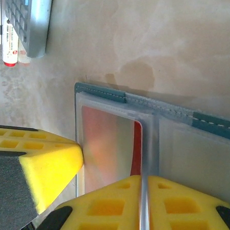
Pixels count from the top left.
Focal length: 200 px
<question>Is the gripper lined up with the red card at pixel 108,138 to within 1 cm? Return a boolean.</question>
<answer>False</answer>
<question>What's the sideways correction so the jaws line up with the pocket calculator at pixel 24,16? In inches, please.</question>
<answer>3.8 in left.</answer>
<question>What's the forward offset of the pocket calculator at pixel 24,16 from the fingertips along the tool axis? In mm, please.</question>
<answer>About 109 mm.</answer>
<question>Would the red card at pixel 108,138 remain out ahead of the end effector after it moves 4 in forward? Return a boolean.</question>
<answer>False</answer>
